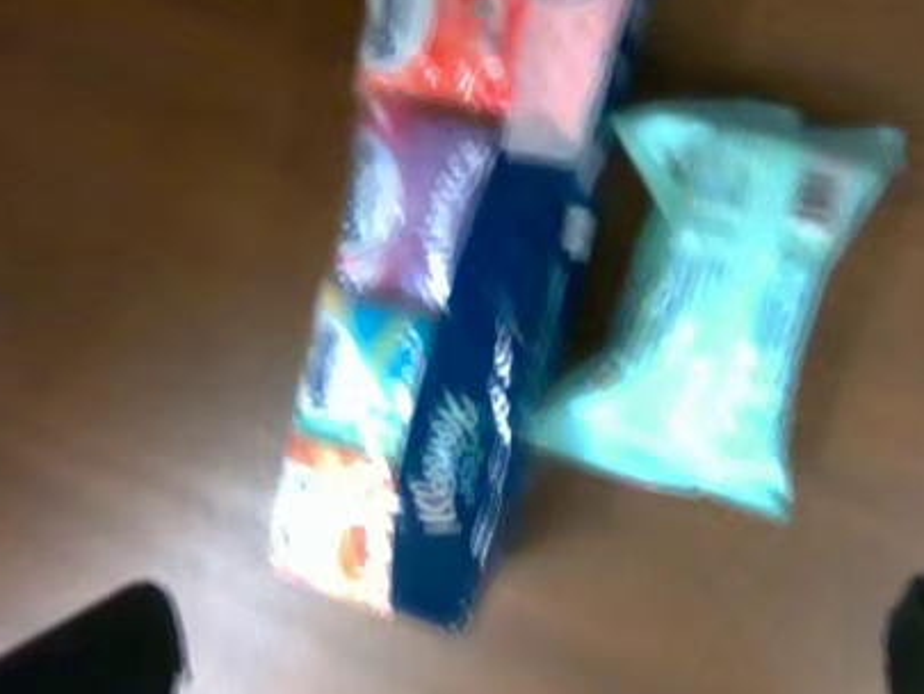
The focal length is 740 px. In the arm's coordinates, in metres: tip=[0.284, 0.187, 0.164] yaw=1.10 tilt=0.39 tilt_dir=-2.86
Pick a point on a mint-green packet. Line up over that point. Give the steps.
Mint-green packet: at (671, 414)
Going straight down, the gripper lands at: (665, 396)
Offset right in the image ≈ 0.002 m
Offset up in the image ≈ -0.006 m
Image right, in the arm's axes = (cos(yaw), sin(yaw)) = (cos(1.10), sin(1.10)) = (0.454, 0.891)
Image up, in the arm's axes = (-sin(yaw), cos(yaw)) = (-0.891, 0.454)
Move = offset right × image right + offset up × image up = 0.002 × (0.454, 0.891) + (-0.006) × (-0.891, 0.454) = (0.006, -0.001) m
Target = tip + move = (0.284, 0.187) + (0.006, -0.001) = (0.290, 0.186) m
Length of the move = √(0.006² + (-0.001)²) = 0.006 m
Lined up already (within 0.02 m)? 0.006 < 0.02, so yes
